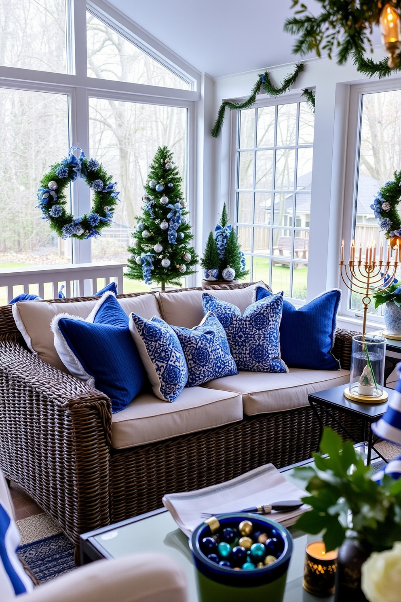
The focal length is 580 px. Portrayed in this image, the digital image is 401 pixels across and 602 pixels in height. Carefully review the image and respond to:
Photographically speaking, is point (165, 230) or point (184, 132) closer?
point (165, 230)

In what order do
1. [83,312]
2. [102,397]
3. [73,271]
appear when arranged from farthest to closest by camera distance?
[73,271], [83,312], [102,397]

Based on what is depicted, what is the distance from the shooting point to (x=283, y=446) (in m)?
2.71

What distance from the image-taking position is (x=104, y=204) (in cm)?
433

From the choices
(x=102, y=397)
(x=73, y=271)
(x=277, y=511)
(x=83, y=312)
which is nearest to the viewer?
(x=277, y=511)

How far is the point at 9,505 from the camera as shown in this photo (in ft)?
3.67

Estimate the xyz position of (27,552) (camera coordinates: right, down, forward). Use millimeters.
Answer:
(-638, 929, 2148)

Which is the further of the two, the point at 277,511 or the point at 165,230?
the point at 165,230

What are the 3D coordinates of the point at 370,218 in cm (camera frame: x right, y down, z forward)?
(120, -58, 409)

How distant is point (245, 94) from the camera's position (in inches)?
189

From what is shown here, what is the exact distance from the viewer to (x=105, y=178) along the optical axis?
170 inches

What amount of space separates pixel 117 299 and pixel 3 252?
78.0 inches

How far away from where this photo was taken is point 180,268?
4.46 metres

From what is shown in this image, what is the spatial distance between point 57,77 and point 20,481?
10.4ft

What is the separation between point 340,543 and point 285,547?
301 millimetres

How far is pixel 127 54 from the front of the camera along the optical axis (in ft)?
15.7

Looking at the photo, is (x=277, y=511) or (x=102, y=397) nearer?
(x=277, y=511)

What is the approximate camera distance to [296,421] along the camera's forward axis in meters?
2.72

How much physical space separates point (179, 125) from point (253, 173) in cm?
83

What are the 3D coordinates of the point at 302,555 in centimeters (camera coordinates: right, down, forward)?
(27, 68, 156)

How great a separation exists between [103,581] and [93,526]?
53.8 inches

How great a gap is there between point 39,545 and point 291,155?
3.46 metres

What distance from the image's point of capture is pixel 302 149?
4.51 metres
